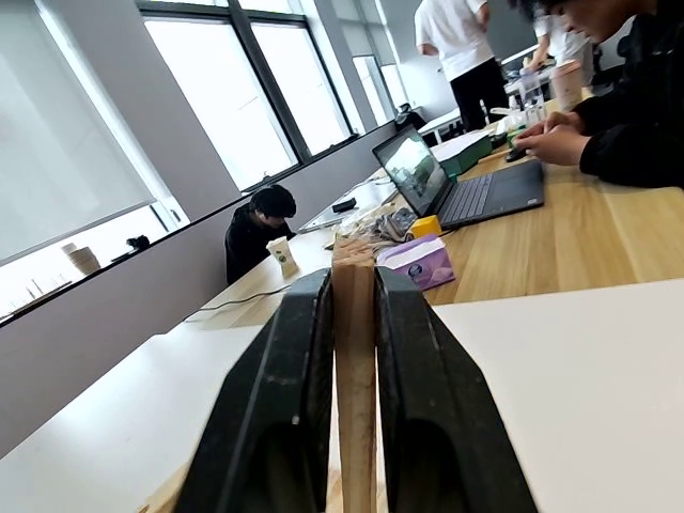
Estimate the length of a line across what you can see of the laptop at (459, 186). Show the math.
True size ≈ 33.1 cm
Edge pixels: (382, 166), (536, 206)
Size in the image = √((536 − 382)² + (206 − 166)²) = 159 px
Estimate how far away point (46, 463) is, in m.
0.57
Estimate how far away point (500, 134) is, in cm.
124.0
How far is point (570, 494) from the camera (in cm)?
21.6
